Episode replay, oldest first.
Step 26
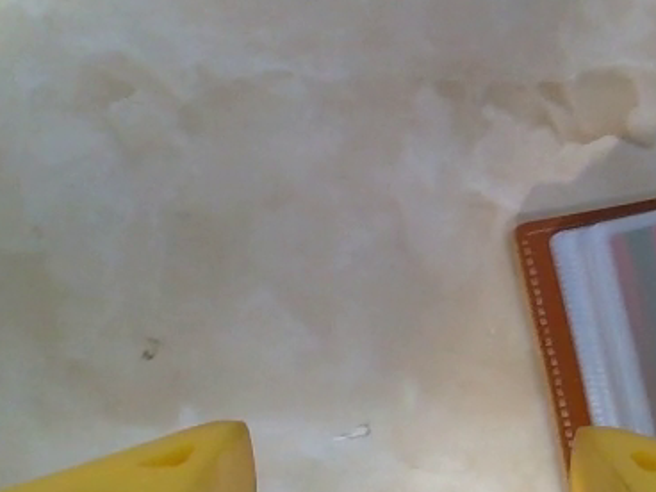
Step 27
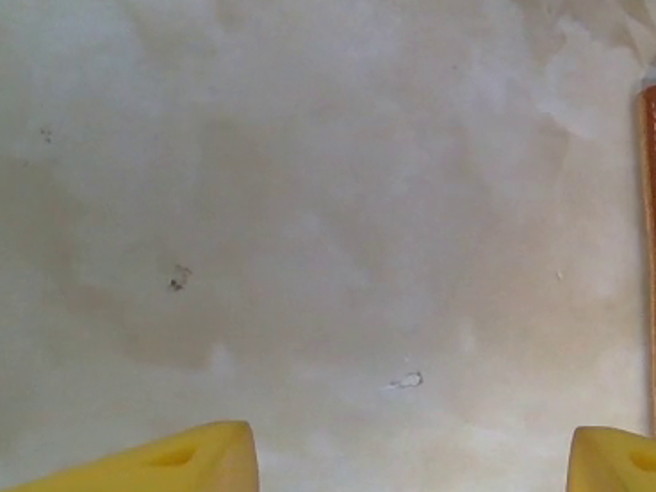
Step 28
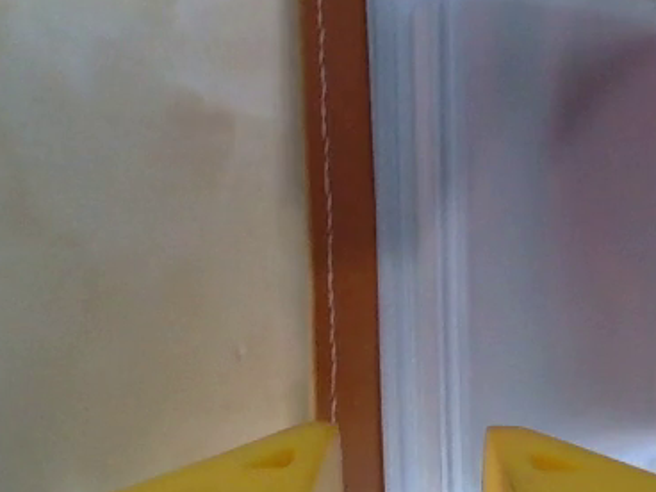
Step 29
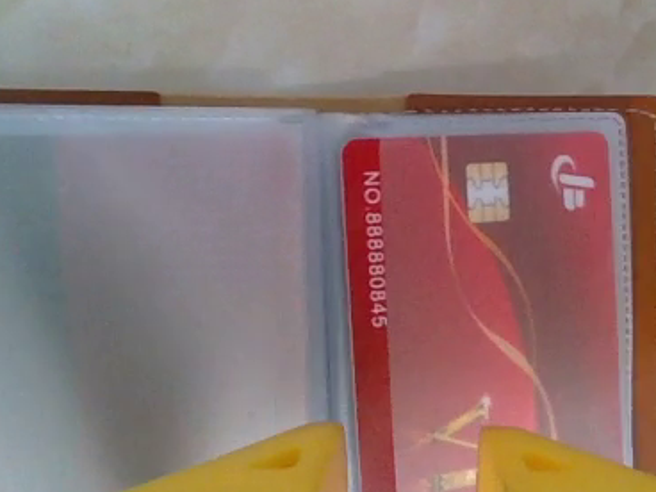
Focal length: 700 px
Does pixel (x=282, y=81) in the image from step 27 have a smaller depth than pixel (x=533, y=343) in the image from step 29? no
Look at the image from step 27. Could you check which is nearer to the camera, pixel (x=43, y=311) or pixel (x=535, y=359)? pixel (x=43, y=311)
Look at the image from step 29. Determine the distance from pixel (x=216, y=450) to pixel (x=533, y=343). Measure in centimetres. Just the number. 6.1
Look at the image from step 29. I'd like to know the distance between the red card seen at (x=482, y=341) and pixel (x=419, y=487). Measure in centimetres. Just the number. 2.9
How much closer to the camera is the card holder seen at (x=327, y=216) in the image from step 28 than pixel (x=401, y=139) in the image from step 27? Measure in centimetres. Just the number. 4.6
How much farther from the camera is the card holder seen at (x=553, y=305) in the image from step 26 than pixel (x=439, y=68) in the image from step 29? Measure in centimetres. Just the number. 6.3
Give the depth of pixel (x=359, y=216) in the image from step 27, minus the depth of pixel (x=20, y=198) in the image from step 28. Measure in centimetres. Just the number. 5.9
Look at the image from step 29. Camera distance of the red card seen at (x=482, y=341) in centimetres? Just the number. 12.8
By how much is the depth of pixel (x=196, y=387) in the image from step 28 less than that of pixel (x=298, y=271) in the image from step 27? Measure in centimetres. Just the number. 4.4
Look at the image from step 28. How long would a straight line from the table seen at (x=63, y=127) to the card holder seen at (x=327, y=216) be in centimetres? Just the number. 4.2
